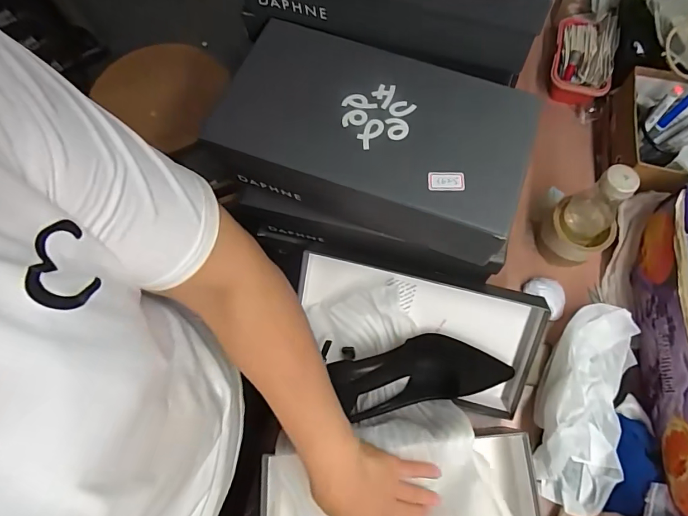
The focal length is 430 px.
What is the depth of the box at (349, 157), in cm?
44.3
